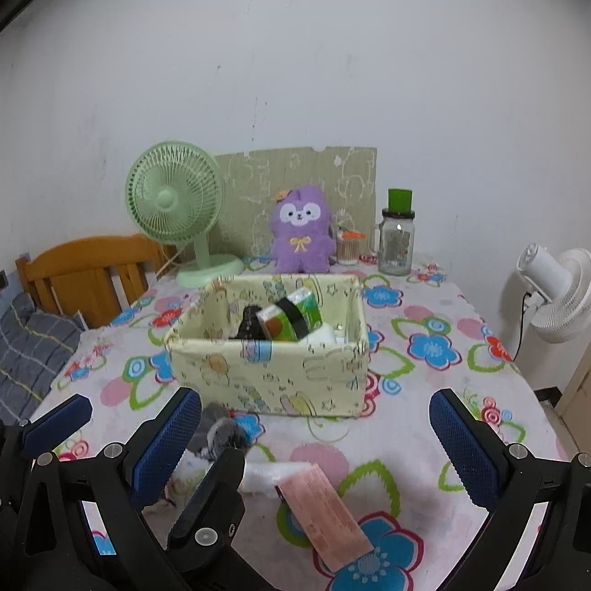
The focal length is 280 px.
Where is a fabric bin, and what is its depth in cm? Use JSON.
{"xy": [252, 376], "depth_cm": 25.0}
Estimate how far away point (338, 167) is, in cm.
61.7
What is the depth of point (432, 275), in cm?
59.6
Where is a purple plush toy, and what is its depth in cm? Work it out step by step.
Position in the image: (303, 247)
Opposite edges: (272, 230), (328, 229)
Size in the image = sqrt((328 - 272)^2 + (230 - 229)^2) = 56 px
Physical size: about 12.7 cm
Distance from the camera = focal length * physical size / size in the image = 280 * 12.7 / 56 = 63.5 cm
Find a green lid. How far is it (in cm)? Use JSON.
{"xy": [398, 197], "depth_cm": 52.3}
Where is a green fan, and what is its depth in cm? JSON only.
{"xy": [174, 192], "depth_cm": 43.8}
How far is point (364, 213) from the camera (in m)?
0.67
